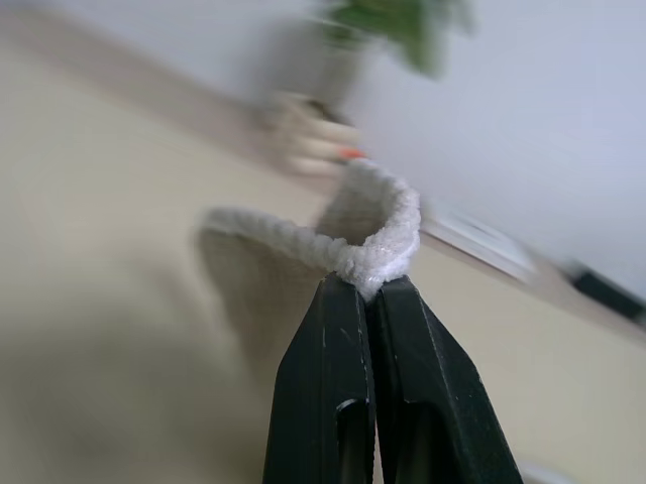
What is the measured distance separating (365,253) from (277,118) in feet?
1.52

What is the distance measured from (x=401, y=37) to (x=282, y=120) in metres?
0.17

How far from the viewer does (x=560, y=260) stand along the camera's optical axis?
0.81m

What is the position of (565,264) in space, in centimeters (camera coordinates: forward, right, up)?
(80.9, 49.5, -4.0)

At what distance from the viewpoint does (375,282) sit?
0.08 meters

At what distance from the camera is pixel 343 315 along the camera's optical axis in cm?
7.1

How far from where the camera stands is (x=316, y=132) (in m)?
0.49

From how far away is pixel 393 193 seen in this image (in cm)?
10.7

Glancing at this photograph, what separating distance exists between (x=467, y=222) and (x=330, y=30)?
1.112 ft

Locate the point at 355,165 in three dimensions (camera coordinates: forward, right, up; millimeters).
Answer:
(118, 10, 23)

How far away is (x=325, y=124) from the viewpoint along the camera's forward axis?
491mm

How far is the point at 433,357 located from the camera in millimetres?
65

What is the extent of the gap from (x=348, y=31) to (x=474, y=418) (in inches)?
17.63

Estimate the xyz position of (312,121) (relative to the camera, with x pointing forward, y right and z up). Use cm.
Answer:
(48.1, -1.3, 14.9)

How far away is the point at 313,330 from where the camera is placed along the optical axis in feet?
0.23

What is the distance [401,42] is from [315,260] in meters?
0.40

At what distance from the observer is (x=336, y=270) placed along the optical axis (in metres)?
0.09

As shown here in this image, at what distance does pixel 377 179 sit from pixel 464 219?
534mm
